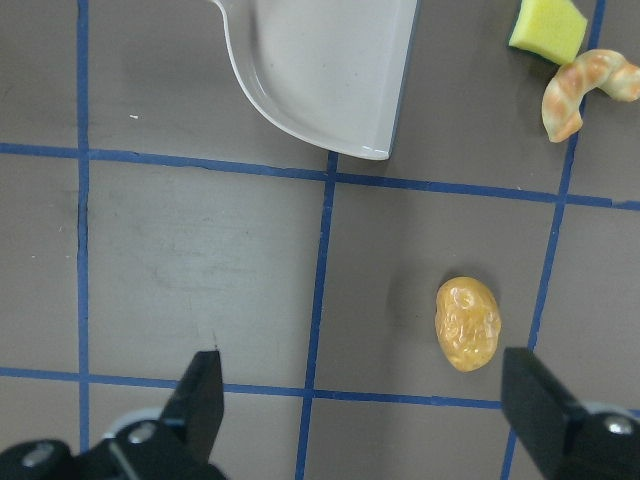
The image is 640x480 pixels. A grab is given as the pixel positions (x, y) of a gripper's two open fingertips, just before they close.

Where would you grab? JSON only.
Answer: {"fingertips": [[424, 331], [503, 311]]}

